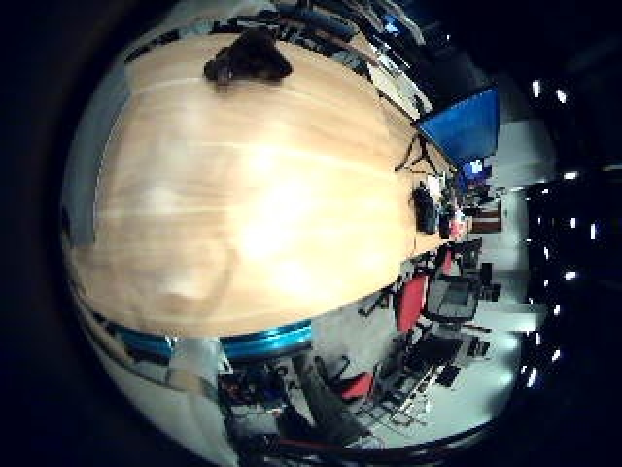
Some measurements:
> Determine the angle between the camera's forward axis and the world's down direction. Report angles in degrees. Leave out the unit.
26
